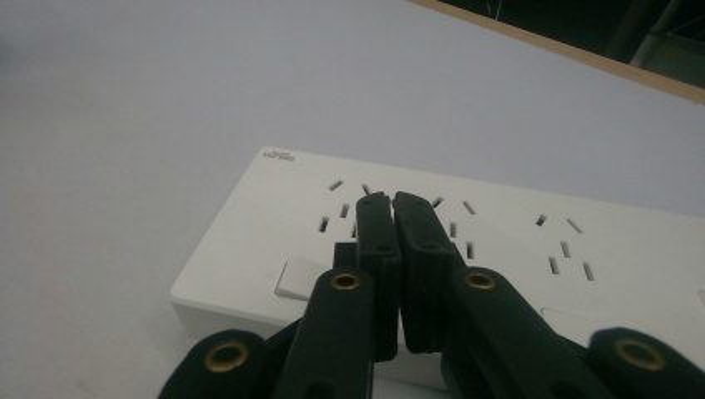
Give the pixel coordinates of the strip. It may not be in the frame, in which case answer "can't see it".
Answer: (501, 250)
